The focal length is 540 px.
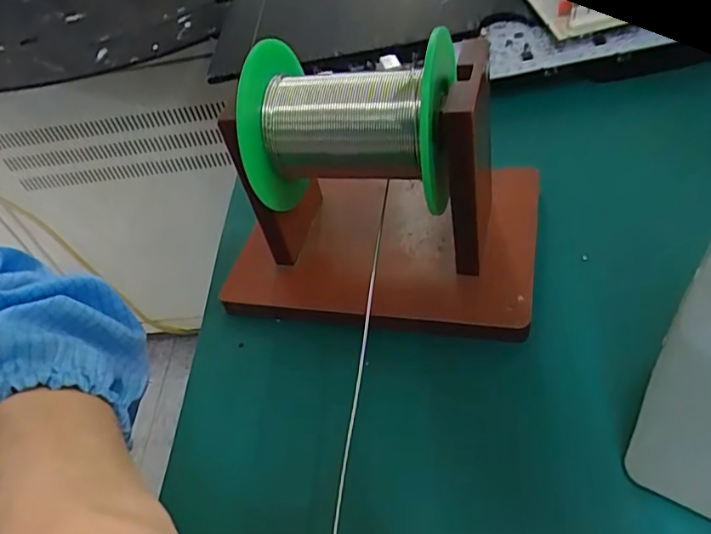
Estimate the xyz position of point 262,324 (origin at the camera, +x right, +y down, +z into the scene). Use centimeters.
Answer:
(-4.4, 2.7, 25.5)

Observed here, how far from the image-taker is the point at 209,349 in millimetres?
273

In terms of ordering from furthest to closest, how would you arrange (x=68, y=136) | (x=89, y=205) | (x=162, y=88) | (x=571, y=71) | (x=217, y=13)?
(x=89, y=205)
(x=68, y=136)
(x=162, y=88)
(x=217, y=13)
(x=571, y=71)

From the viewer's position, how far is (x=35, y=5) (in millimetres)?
791

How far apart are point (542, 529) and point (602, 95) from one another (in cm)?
24.6

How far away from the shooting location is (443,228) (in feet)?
0.816

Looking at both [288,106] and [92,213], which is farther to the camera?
[92,213]

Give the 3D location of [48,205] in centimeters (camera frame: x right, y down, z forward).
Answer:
(-50.4, -10.1, 88.8)

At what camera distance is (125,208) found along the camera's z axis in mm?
902

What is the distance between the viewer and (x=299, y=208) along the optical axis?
24.8 cm

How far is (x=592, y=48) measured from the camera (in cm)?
31.4

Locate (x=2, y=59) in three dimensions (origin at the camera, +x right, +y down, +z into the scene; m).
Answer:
(-0.423, -0.249, 0.649)

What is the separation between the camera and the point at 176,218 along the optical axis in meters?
0.913

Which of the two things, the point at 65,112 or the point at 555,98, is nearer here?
the point at 555,98

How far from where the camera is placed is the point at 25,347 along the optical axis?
0.222 m

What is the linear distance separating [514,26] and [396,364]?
238 mm

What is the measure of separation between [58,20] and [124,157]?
0.656 feet

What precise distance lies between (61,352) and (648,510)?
0.752ft

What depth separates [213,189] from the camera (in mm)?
854

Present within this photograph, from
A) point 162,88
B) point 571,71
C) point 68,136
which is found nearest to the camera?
point 571,71

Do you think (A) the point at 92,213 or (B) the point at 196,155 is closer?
(B) the point at 196,155

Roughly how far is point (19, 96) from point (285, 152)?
729 mm

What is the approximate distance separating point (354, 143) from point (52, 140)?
0.767 metres
